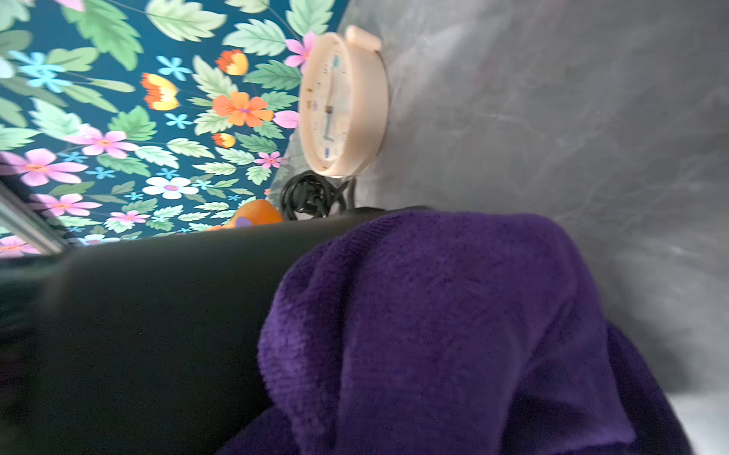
Input: Figure out the depth difference between the spot at (254, 42) and the closer spot at (665, 245)
(Unit: centimetres)
Output: Roughly 21.2 cm.
Input: Please determine how far apart the spot at (144, 398) and the spot at (175, 123) are. (Unit: centimetres)
Output: Estimated: 45.5 cm.
Input: What is the true 3D distance from the spot at (254, 42) to the spot at (175, 324)? (Unit: centimetres)
Output: Approximately 34.4 cm.
Input: please estimate depth for the spot at (482, 37)
(Unit: centimetres)
Output: It's about 15.9 cm away.
Input: Find the depth of the spot at (90, 346). (Unit: centimetres)
Output: 7.1 cm.
Input: Given the spot at (175, 123) and the spot at (175, 324), return the one closer to the camera.
Output: The spot at (175, 324) is nearer the lens.
Input: Report the depth value at the spot at (144, 398). (Unit: centimetres)
Output: I'd estimate 6.6 cm.
Input: How far is the spot at (90, 346) to the spot at (665, 245)? (Unit: centimetres)
Output: Estimated: 20.0 cm.
